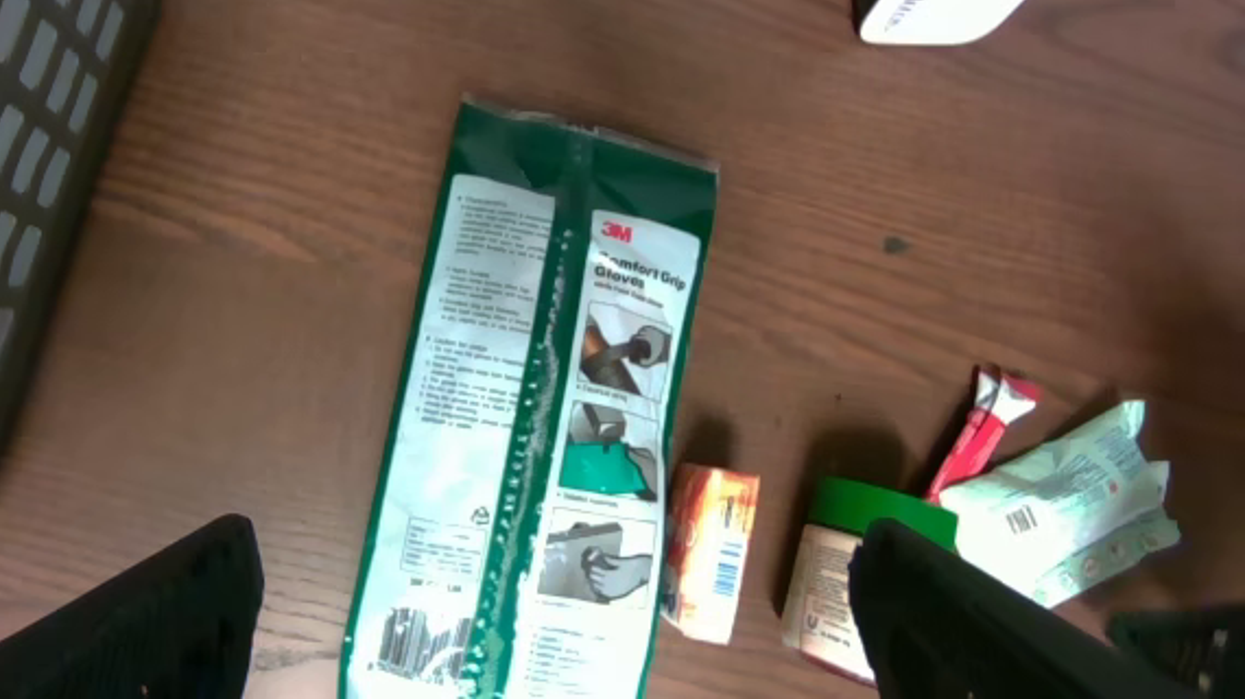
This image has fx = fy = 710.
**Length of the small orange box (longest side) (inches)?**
Somewhere around 2.9 inches.

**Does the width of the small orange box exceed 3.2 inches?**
Nope

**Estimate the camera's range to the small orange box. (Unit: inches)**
Approximately 12.7 inches.

